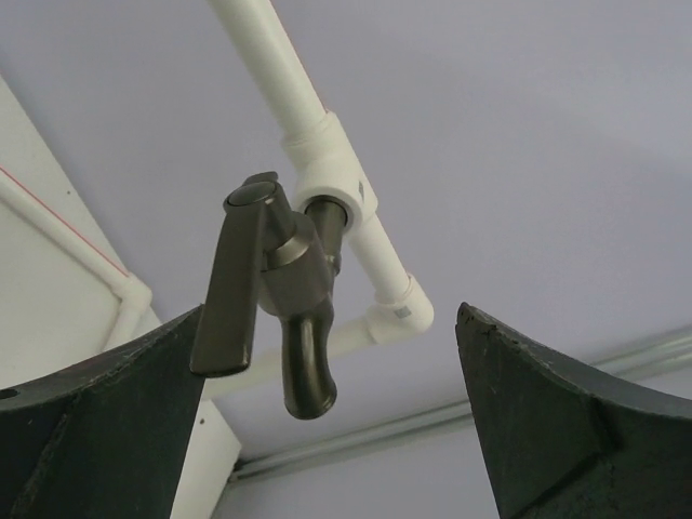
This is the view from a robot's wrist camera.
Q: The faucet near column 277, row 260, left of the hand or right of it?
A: left
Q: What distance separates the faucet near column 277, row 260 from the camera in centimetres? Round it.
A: 14
